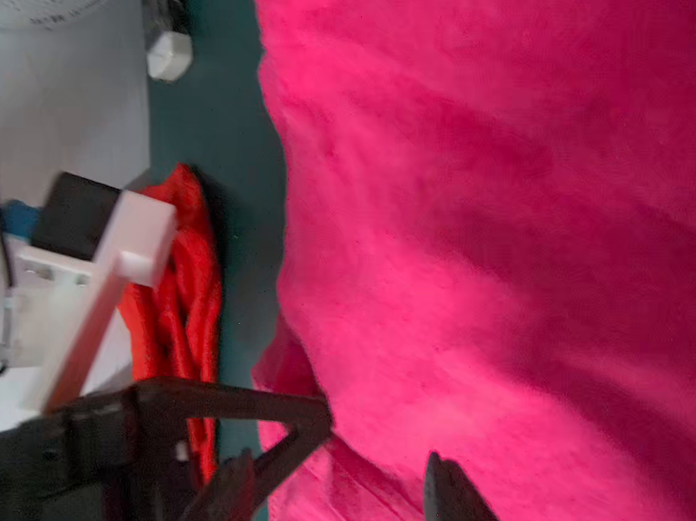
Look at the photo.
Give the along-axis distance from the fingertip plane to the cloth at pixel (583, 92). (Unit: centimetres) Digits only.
3.2

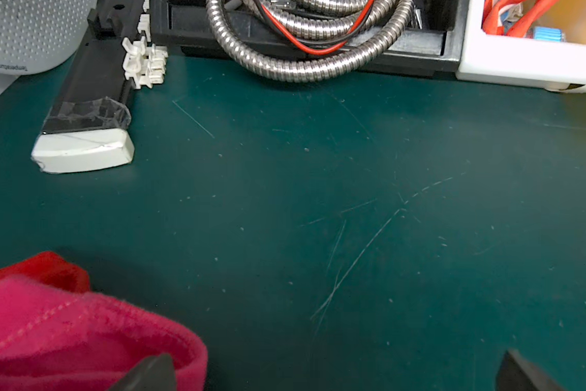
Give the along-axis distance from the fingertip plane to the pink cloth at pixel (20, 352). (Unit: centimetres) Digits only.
1.8

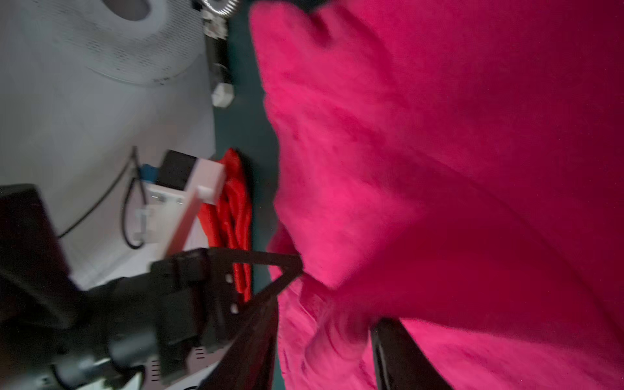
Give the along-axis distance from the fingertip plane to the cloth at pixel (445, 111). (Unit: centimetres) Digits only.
4.2

